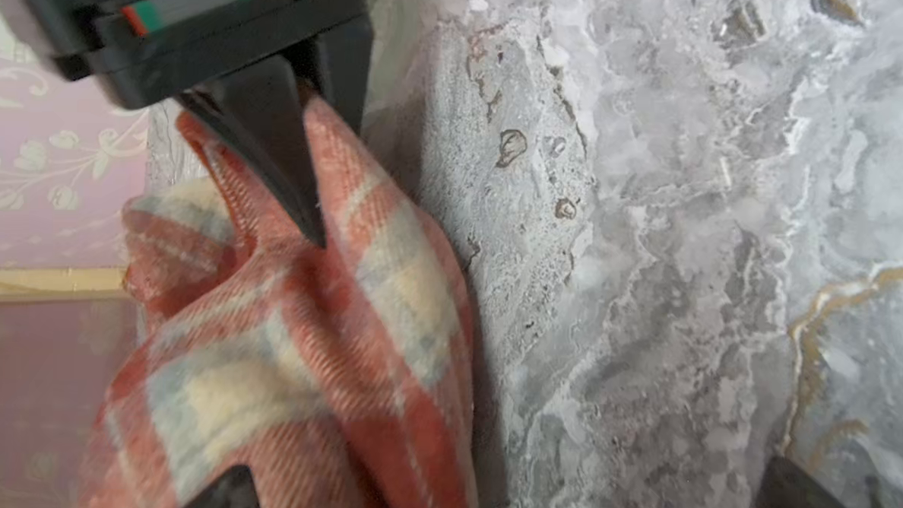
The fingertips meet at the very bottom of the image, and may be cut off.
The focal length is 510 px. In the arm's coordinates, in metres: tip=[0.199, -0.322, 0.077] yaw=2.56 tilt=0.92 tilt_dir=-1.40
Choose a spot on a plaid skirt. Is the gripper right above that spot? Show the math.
Plaid skirt: pixel (293, 379)
Going straight down, the gripper lands at: (672, 412)
Error right in the image ≈ -0.079 m
Error up in the image ≈ 0.009 m
Image right, in the arm's axes = (cos(yaw), sin(yaw)) = (cos(2.56), sin(2.56)) = (-0.836, 0.549)
Image up, in the arm's axes = (-sin(yaw), cos(yaw)) = (-0.549, -0.836)
Move = error right × image right + error up × image up = -0.079 × (-0.836, 0.549) + 0.009 × (-0.549, -0.836) = (0.061, -0.051) m
Goal = tip + move = (0.199, -0.322) + (0.061, -0.051) = (0.260, -0.373) m
Distance to move = √(0.061² + (-0.051)²) = 0.080 m
Lined up (within 0.02 m)? 0.080 ≥ 0.02, so no
